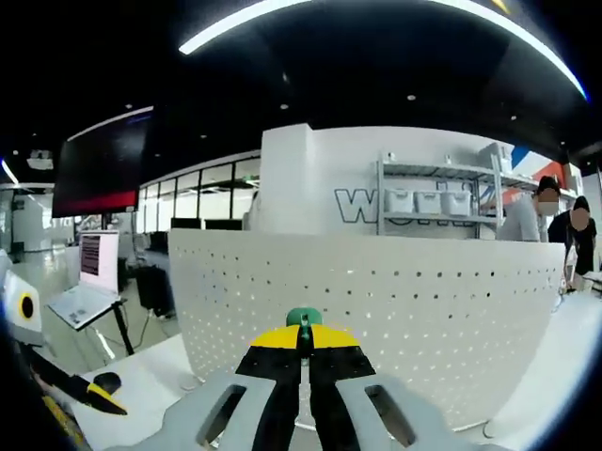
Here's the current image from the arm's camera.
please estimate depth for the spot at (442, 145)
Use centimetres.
210.4 cm

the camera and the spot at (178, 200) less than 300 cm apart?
no

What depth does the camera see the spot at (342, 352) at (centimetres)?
7.4 cm

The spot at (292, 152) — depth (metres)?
2.667 m

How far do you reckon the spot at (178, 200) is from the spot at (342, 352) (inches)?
222.5 in

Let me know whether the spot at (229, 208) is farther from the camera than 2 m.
yes

